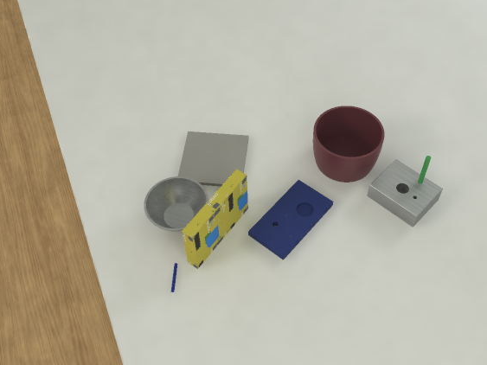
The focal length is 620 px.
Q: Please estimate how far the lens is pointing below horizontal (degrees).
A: 54 degrees
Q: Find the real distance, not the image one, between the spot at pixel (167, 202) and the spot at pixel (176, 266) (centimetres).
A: 9 cm
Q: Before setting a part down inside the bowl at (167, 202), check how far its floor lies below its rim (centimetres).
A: 3 cm
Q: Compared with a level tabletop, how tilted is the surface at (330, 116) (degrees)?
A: 88 degrees
